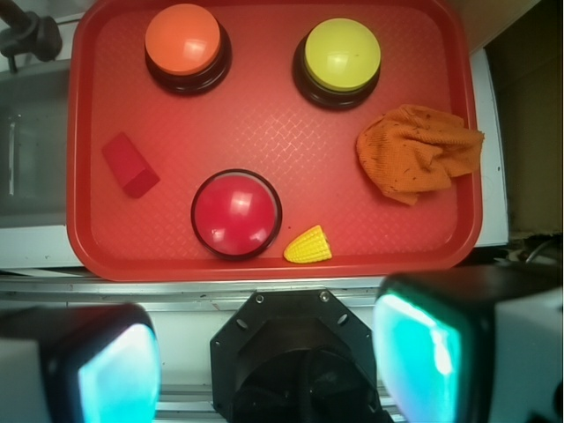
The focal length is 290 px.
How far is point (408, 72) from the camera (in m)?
0.296
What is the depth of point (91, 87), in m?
0.289
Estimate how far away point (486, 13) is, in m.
0.243
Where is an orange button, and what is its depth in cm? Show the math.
Position in the image: (182, 41)
Edges: (145, 39), (219, 39)
Size in the image = 219 - 145 = 74 px
Actual size ~ 7.0 cm
Distance = focal length * actual size / size in the image = 290 * 7.0 / 74 = 27.4 cm
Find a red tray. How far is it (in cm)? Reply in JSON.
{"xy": [253, 123], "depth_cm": 29.1}
